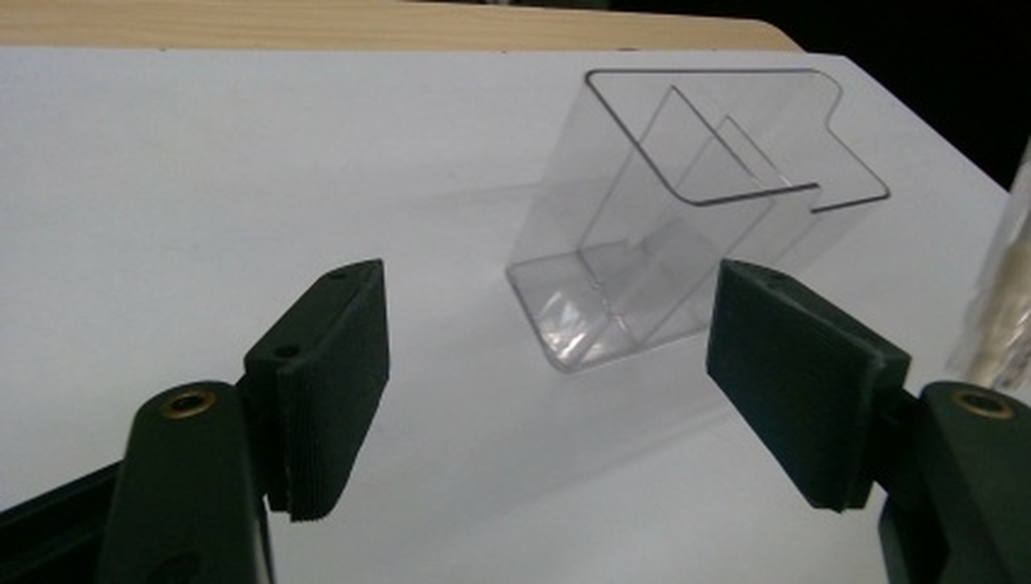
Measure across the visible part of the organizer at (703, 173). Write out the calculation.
True size: about 15.4 cm
Edges: (506, 268), (831, 113)
Size in the image = sqrt((831 - 506)^2 + (268 - 113)^2) = 360 px
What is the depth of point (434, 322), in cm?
21.8
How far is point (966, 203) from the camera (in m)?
0.418
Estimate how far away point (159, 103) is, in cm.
24.7
